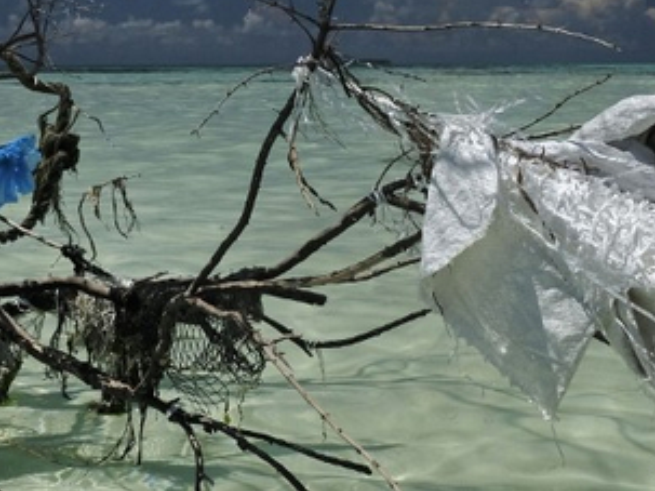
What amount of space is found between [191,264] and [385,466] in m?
2.88

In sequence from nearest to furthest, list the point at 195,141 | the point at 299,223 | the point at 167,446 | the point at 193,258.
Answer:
the point at 167,446
the point at 193,258
the point at 299,223
the point at 195,141

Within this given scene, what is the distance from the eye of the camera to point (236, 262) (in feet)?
20.0

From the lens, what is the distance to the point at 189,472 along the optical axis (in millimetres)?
3163

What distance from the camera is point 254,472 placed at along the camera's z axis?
125 inches

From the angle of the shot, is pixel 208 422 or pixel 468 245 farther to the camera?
pixel 208 422

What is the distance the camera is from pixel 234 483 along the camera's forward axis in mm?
3077

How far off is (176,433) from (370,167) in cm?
760

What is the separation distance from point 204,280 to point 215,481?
0.98m

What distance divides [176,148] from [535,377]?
1118 centimetres

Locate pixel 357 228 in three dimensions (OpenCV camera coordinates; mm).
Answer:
(192, -109, 7333)

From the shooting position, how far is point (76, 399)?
12.4 feet

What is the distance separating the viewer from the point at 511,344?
1.82 m

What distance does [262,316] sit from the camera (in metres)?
2.48

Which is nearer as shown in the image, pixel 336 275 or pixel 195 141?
pixel 336 275

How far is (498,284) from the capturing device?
1.83 meters

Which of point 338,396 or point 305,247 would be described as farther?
point 338,396

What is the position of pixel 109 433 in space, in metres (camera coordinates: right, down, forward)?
(-0.67, 0.57, 3.44)

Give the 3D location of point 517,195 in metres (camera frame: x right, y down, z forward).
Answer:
(0.30, -0.08, 1.83)

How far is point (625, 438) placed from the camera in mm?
3498

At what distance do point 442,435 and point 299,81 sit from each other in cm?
187

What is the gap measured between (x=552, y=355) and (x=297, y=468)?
5.20 feet

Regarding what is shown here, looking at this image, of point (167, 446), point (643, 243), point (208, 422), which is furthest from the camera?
point (167, 446)
